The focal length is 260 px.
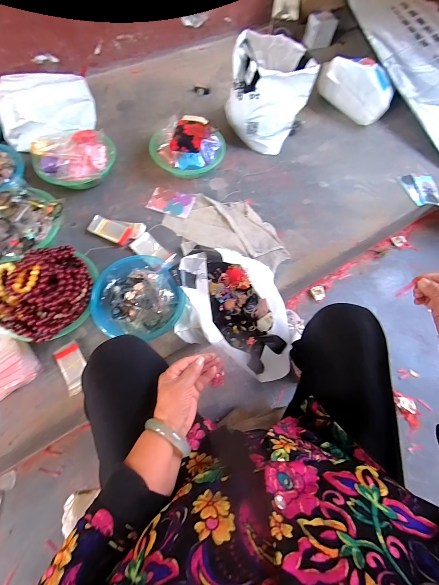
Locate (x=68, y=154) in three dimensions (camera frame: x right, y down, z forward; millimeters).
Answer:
(-450, -413, 780)

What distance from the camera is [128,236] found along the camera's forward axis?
0.78m

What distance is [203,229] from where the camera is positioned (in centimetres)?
81.2

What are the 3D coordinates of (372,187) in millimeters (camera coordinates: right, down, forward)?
(554, -382, 943)

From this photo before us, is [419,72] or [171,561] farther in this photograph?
[419,72]

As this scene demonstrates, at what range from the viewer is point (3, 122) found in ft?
2.74

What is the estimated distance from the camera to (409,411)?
818 millimetres

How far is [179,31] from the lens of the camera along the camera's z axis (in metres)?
1.17

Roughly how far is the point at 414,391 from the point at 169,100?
1419 millimetres

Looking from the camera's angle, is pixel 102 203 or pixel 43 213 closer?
pixel 43 213

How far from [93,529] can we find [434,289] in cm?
53.2

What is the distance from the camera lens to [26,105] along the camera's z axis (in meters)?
0.82

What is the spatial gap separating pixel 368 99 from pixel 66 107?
1.13 metres

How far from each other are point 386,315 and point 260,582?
0.98 m

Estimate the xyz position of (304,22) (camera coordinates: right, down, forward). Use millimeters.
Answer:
(419, -1338, 1294)

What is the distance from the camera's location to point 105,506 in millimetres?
307

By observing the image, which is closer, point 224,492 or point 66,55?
point 224,492

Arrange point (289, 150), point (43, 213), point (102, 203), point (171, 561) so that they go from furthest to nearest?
point (289, 150)
point (102, 203)
point (43, 213)
point (171, 561)

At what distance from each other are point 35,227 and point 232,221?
55.9cm

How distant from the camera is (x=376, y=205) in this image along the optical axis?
912mm

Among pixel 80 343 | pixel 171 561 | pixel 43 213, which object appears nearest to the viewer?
pixel 171 561

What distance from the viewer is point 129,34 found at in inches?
41.83

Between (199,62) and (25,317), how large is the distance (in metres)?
1.44
